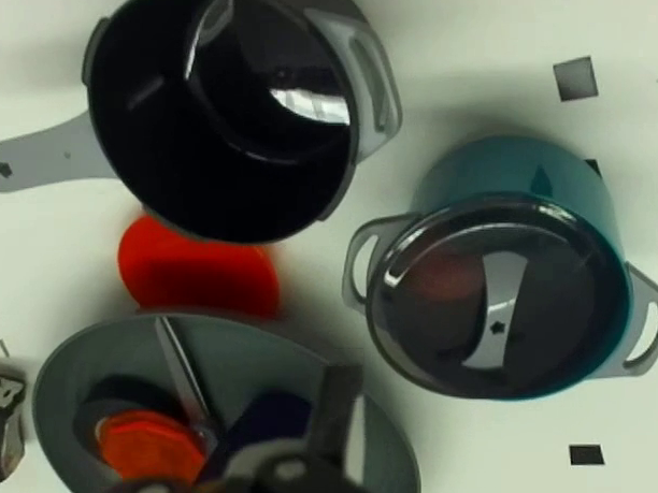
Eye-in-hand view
Question: How far back from the lens is the blue two-handled pot? Round it. Spell it out.
Answer: thirty-four centimetres

Question: How far back from the lens is the pot lid? Round it. Spell it out.
Answer: thirty-six centimetres

Question: How far back from the lens is the black saucepan? Round it. Spell it out.
Answer: thirty-nine centimetres

Question: I'd like to know the width of the pot lid. Round it. Spell it out.
Answer: twelve centimetres

